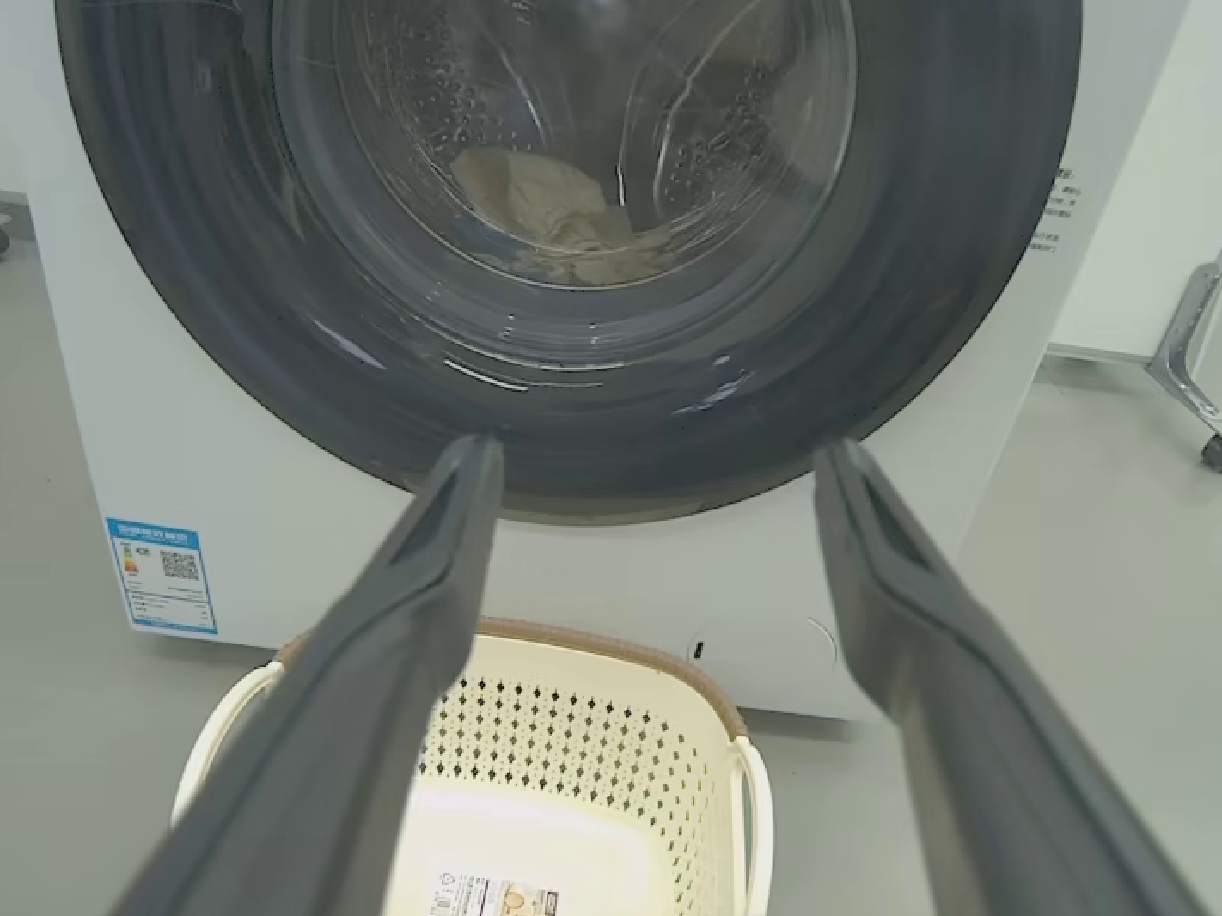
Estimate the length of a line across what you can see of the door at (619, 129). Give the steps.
Physical size ≈ 47.5 cm
Edge pixels: (79, 129), (1064, 129)
Size in the image = 1064 - 79 = 985 px
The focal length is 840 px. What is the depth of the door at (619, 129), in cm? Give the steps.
Depth = focal length · physical size / size in the image = 840 · 47.5 / 985 = 40.5 cm
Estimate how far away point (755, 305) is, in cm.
48.6
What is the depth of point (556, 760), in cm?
57.2
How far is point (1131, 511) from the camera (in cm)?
101.7
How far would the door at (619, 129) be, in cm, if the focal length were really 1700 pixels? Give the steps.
Depth = focal length · physical size / size in the image = 1700 · 47.5 / 985 = 82.0 cm
